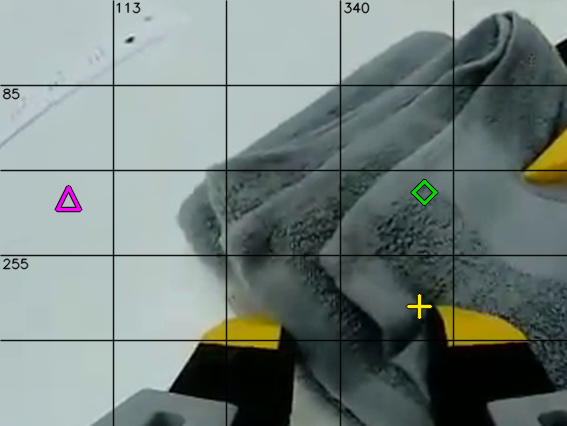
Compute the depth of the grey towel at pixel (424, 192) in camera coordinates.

approximately 126 mm

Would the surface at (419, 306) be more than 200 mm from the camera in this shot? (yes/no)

no

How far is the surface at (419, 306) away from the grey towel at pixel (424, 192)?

approximately 41 mm

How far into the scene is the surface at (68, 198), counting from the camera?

approximately 191 mm

